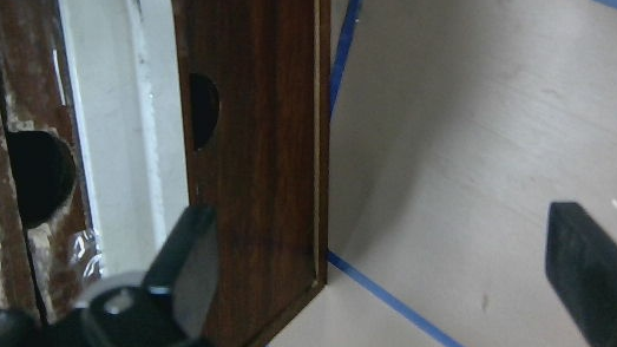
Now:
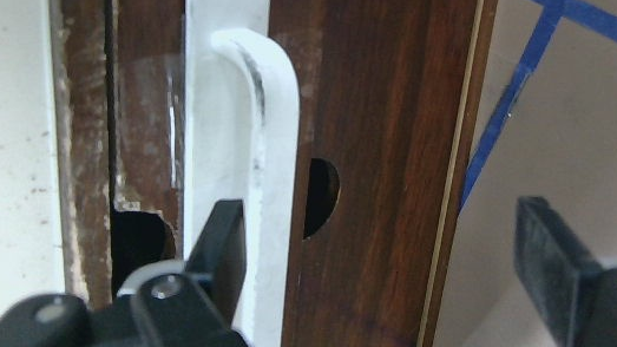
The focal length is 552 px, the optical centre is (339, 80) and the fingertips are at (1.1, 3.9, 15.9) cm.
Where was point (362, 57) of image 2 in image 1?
out of view
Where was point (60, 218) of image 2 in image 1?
out of view
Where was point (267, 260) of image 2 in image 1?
[166, 148]
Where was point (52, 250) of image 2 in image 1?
out of view
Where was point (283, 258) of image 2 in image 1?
[179, 149]
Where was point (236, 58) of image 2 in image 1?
out of view
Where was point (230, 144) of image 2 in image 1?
[111, 57]
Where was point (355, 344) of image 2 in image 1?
[257, 249]
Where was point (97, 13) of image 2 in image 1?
out of view
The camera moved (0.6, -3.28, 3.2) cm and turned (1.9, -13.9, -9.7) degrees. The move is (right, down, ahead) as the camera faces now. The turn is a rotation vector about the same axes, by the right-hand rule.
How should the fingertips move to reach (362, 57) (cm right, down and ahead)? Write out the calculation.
In image 1: out of view, so can't triangulate
Estimated depth ≈ 22.9 cm
Right of the camera = (x - centre x) × depth / focal length = (362 - 339) × 22.9 / 552 = 1.0 cm
Down from the camera = (y - centre y) × depth / focal length = (57 - 80) × 22.9 / 552 = -1.0 cm
From the fingertips = (right, down, depth) - fingertips = (1.0, -1.0, 22.9) - (1.1, 3.9, 15.9) = (-0.1, -4.9, 7.0) cm
Between the fingers? no
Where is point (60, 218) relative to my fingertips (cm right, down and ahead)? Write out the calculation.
In image 1: out of view, so can't triangulate
Estimated depth ≈ 17.3 cm
Right of the camera = (x - centre x) × depth / focal length = (60 - 339) × 17.3 / 552 = -8.7 cm
Down from the camera = (y - centre y) × depth / focal length = (218 - 80) × 17.3 / 552 = 4.3 cm
From the fingertips = (right, down, depth) - fingertips = (-8.7, 4.3, 17.3) - (1.1, 3.9, 15.9) = (-9.8, 0.4, 1.4) cm
Between the fingers? no
